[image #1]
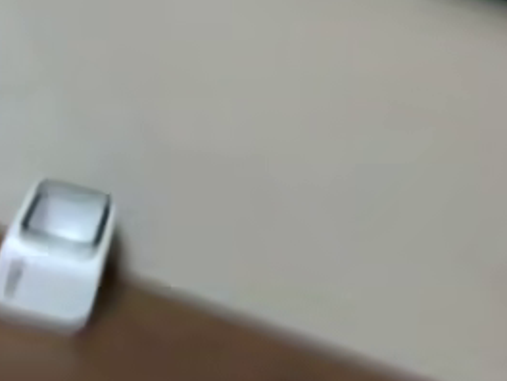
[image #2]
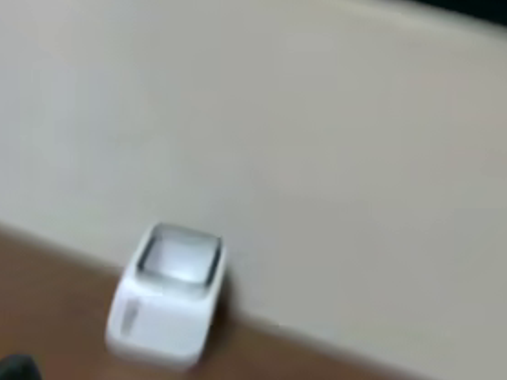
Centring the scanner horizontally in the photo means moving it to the right.
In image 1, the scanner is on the left.
